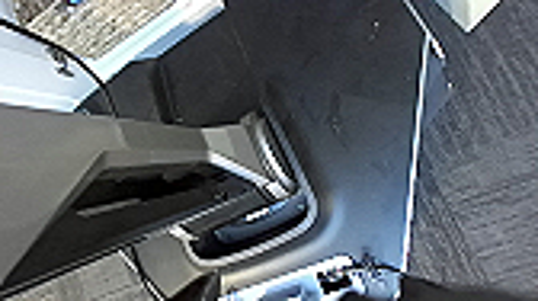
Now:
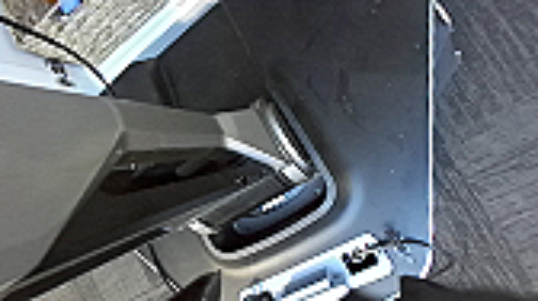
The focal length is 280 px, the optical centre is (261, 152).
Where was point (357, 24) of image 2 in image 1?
[354, 48]
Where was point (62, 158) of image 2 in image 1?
[35, 178]
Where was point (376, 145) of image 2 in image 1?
[360, 169]
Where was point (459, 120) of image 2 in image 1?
[448, 148]
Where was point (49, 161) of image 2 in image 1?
[22, 181]
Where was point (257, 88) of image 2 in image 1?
[251, 100]
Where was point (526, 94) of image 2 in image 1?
[516, 129]
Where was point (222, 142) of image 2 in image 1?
[206, 158]
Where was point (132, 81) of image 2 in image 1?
[131, 79]
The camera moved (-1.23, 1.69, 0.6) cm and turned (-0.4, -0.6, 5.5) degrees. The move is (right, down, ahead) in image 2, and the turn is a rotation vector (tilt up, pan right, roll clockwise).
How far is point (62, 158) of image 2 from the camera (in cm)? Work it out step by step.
In image 1: (35, 178)
Lens distortion: small
With the camera's turn undone = (35, 178) rotated by (0.4, 0.6, -5.5) degrees = (43, 197)
Disparity in y = 197 - 158 = 39 px
Pixels from centre = 197 - 152 = 45 px
Depth = (focal length * move down - pixels from centre * move ahead) / disparity = (280 * 1.69 - 45 * 0.6) / 39 = (473.2 - 27) / 39 = 446.2 / 39 = 11.4 cm
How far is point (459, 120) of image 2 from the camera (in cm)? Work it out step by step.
In image 1: (448, 148)
Lens distortion: small
With the camera's turn undone = (448, 148) rotated by (0.4, 0.6, -5.5) degrees = (451, 128)
Disparity in x = 451 - 459 = -8 px, too small to triangulate
Estimated depth ~ 60.6 cm
